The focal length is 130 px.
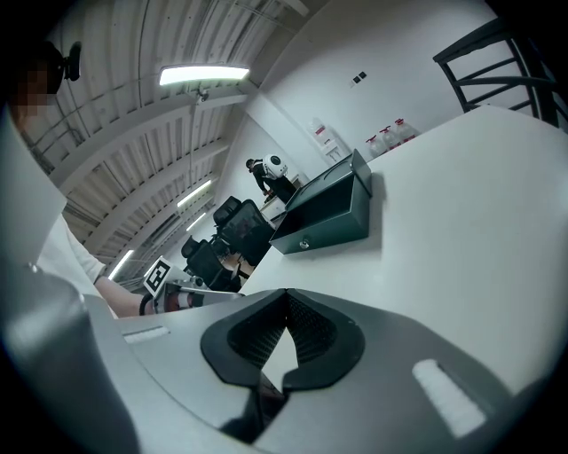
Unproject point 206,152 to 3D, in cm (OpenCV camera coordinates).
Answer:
(-187.2, -173.1, 268.1)

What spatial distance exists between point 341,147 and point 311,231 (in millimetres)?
2185

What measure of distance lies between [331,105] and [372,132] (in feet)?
2.57

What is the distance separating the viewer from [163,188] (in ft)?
8.37

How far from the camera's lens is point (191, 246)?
1.36 meters

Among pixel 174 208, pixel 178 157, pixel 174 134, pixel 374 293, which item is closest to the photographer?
pixel 374 293

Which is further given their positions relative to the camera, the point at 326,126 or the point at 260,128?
the point at 260,128

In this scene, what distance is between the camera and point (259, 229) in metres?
1.36

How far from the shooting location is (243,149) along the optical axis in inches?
119.58

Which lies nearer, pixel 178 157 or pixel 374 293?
pixel 374 293

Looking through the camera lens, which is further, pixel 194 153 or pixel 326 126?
pixel 194 153

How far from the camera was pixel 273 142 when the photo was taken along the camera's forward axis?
2.59 meters

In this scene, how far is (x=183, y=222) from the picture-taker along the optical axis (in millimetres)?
4134

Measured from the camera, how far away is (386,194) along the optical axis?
8.43 inches

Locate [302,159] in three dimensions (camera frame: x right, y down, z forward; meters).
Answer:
(0.328, -1.281, 2.442)

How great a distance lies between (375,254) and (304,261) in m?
0.15

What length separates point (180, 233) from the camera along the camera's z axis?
4133mm

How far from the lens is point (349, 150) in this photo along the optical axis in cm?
201.8

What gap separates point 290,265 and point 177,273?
236 mm

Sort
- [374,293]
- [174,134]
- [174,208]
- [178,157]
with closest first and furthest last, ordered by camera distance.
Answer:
1. [374,293]
2. [174,134]
3. [178,157]
4. [174,208]

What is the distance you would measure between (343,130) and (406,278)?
252.0 cm

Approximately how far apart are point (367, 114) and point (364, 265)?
8.117 ft

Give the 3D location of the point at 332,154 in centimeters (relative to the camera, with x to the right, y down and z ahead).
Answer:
(75.1, -112.4, 193.5)
